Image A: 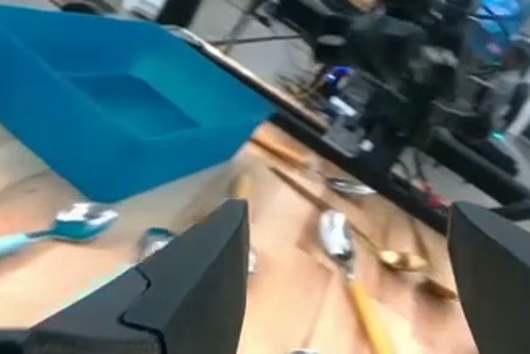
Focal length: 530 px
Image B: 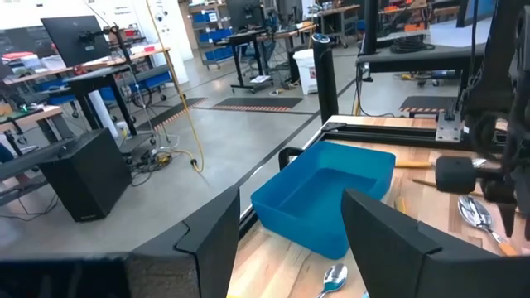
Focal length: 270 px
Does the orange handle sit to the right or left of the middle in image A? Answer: right
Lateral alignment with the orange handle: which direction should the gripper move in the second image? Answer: right
